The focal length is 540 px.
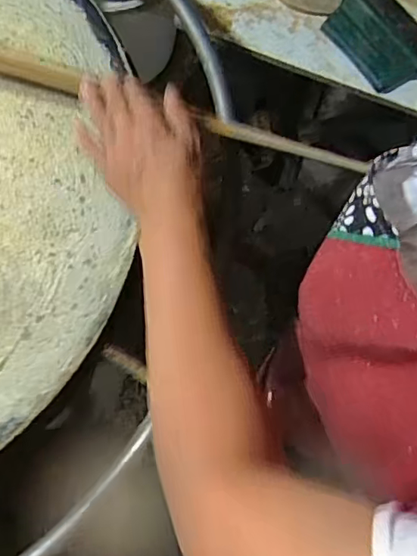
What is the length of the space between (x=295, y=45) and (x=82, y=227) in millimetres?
442

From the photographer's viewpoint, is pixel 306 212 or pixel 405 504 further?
pixel 306 212

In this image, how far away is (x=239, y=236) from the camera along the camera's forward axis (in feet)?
4.562

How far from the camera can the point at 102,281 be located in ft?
1.591

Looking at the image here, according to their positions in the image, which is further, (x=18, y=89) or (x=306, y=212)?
(x=306, y=212)

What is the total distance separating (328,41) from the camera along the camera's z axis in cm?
74.3

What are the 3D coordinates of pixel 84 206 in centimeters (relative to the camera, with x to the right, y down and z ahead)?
(-11.7, -6.8, 49.4)

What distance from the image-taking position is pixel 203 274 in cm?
38.7

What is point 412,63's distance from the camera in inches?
29.19

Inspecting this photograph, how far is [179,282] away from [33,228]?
0.601ft

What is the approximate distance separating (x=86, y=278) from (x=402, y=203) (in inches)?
11.27

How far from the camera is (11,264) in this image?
0.477 metres

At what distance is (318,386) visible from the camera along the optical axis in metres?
0.296

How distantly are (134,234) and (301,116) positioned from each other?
3.304 feet

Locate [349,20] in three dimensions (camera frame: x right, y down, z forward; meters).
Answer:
(0.197, -0.361, 0.738)

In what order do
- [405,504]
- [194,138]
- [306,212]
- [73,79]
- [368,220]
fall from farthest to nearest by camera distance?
1. [306,212]
2. [73,79]
3. [194,138]
4. [368,220]
5. [405,504]

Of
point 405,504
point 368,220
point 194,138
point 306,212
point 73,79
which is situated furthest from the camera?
point 306,212

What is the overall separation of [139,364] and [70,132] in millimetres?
231

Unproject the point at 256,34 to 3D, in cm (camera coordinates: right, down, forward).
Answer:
(6.8, -33.9, 72.6)

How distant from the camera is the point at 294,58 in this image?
0.733 meters

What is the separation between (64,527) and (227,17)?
2.099 feet

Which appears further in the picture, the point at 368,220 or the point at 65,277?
the point at 65,277

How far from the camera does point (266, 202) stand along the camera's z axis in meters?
1.371
